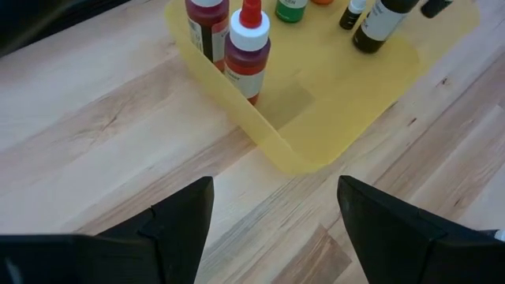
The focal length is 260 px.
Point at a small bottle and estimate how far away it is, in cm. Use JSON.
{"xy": [248, 40], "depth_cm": 16.8}
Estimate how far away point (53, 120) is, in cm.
23.1
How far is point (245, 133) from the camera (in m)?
0.25
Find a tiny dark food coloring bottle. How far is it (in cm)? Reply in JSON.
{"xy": [388, 13], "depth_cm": 25.4}
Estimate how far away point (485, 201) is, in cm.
25.2
